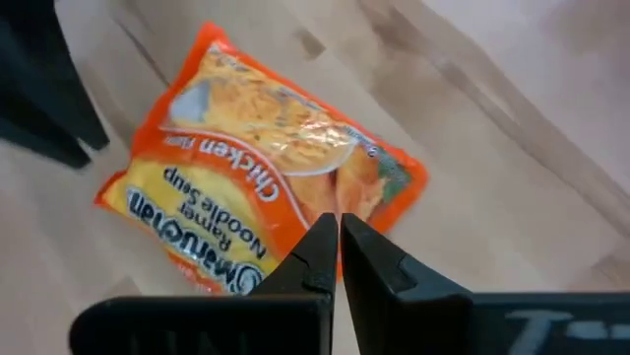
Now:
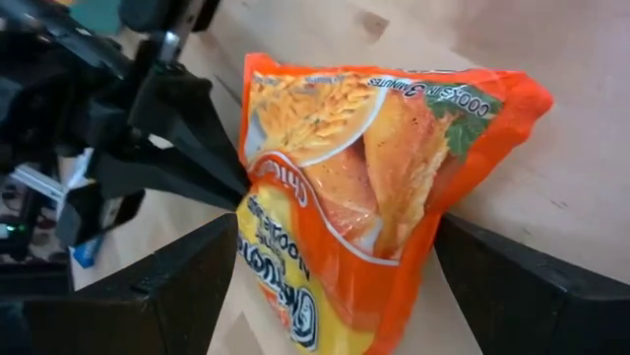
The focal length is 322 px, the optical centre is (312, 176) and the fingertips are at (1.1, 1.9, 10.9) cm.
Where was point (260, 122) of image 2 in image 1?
[208, 94]
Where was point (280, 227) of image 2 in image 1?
[228, 212]
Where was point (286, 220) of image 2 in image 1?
[241, 209]
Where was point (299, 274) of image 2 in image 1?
[249, 253]
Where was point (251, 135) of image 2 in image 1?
[187, 99]
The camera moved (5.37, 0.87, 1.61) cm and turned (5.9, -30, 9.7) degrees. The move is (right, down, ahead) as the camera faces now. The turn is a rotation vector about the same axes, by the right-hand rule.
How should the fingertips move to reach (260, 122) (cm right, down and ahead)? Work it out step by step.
Same point in image 1: (208, 94)
Lens distortion: small
With the camera's turn undone = (208, 94) rotated by (-5.9, 30, -9.7) degrees = (372, 135)
Parallax in x = 372 − 260 = 112 px
Pixels from centre = 372 − 312 = 60 px
Depth = (focal length × move right − pixels from centre × move ahead) ÷ parallax = (322 × 5.37 − 60 × 1.61) ÷ 112 = (1729.14 − 96.6) ÷ 112 = 1632.54 ÷ 112 = 14.6 cm
Right of the camera = (x − centre x) × depth ÷ focal length = (260 − 312) × 14.6 ÷ 322 = -2.4 cm
Down from the camera = (y − centre y) × depth ÷ focal length = (122 − 176) × 14.6 ÷ 322 = -2.4 cm
From the fingertips = (right, down, depth) − fingertips = (-2.4, -2.4, 14.6) − (1.1, 1.9, 10.9) = (-3.5, -4.3, 3.7) cm
Between the fingers? no
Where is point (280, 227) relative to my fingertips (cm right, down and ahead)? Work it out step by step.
Same point in image 1: (228, 212)
Lens distortion: small
With the camera's turn undone = (228, 212) rotated by (-5.9, 30, -9.7) degrees = (411, 246)
Parallax in x = 411 − 280 = 131 px
Pixels from centre = 411 − 312 = 99 px
Depth = (focal length × move right − pixels from centre × move ahead) ÷ parallax = (322 × 5.37 − 99 × 1.61) ÷ 131 = (1729.14 − 159.39) ÷ 131 = 1569.75 ÷ 131 = 12.0 cm
Right of the camera = (x − centre x) × depth ÷ focal length = (280 − 312) × 12.0 ÷ 322 = -1.2 cm
Down from the camera = (y − centre y) × depth ÷ focal length = (227 − 176) × 12.0 ÷ 322 = 1.9 cm
From the fingertips = (right, down, depth) − fingertips = (-1.2, 1.9, 12.0) − (1.1, 1.9, 10.9) = (-2.3, 0.0, 1.1) cm
Between the fingers? maybe
